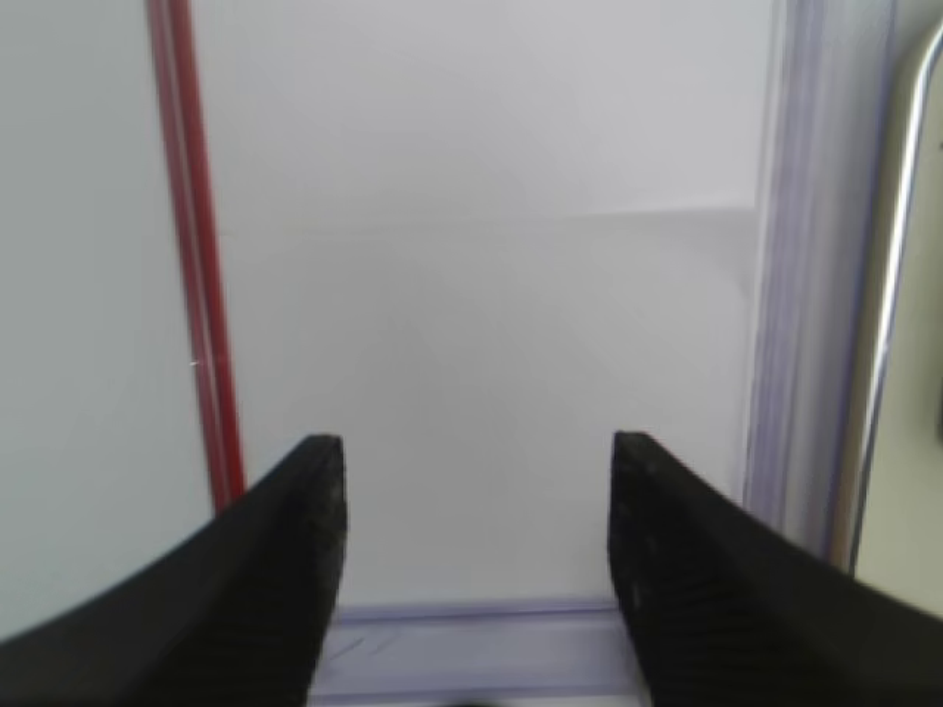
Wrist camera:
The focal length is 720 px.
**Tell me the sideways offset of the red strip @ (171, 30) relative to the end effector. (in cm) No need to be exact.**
8 cm left

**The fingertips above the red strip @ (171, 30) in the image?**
no

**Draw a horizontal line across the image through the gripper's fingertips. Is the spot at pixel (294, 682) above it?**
no

